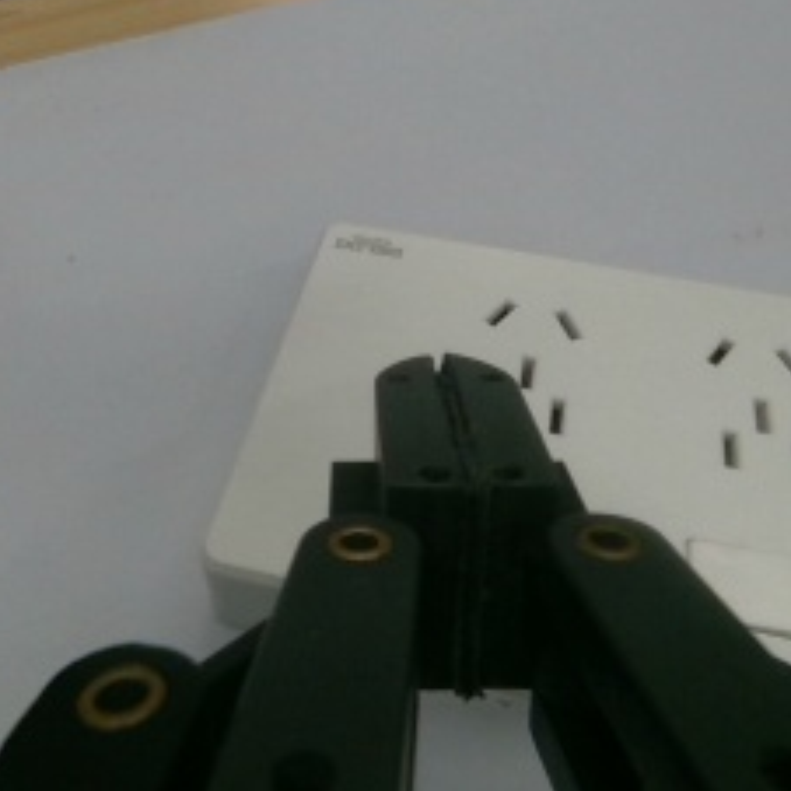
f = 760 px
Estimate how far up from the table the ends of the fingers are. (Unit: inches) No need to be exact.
2 inches.
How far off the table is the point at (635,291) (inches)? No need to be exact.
1 inch.
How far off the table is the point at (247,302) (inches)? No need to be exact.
0 inches.
